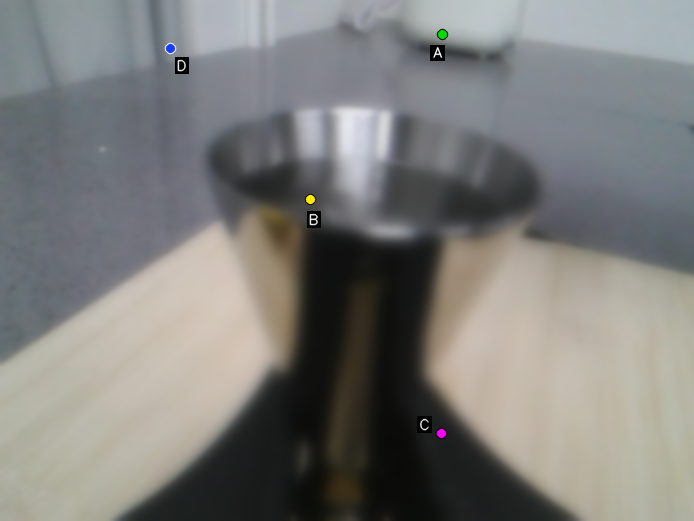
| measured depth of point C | 3.1in. |
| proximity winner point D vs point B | Point B. |
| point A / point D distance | 18.0in. |
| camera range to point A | 36.1in. |
